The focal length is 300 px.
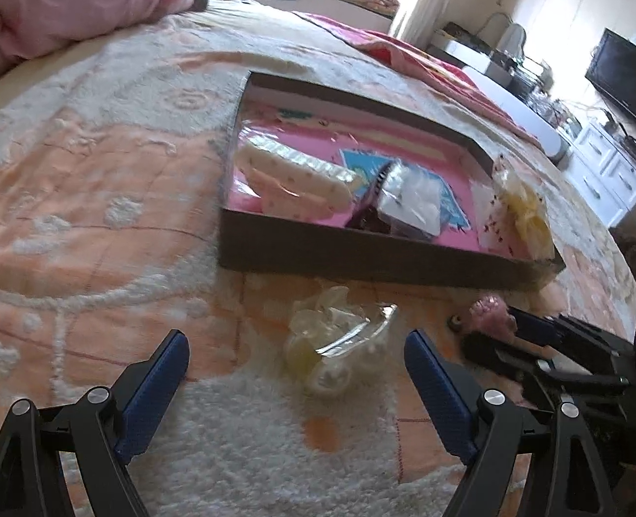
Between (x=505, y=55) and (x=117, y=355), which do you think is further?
(x=505, y=55)

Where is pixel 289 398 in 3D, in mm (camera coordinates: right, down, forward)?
(-11, 57, 114)

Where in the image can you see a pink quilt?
(35, 7)

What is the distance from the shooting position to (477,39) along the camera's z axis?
2.070 m

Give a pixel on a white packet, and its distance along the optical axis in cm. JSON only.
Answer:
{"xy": [295, 179], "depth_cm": 16.3}

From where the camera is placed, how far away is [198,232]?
15.8cm

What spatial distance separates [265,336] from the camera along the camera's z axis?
0.132 meters

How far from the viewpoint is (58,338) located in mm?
90

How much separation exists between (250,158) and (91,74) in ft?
1.003

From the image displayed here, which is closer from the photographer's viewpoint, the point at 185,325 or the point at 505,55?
the point at 185,325

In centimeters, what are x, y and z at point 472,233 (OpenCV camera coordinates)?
(14.3, -2.2, 25.3)

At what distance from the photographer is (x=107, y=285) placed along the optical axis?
0.381 ft

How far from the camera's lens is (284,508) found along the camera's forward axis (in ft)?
0.268

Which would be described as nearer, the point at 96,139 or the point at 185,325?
the point at 185,325

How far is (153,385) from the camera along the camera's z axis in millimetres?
76

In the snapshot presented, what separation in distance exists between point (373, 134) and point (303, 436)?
306 mm

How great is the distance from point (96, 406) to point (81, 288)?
0.078 meters

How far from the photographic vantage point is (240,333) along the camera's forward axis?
0.129m

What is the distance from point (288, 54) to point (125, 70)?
1.004 feet

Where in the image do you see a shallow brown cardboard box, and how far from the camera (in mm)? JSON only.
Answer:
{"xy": [345, 252], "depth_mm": 153}
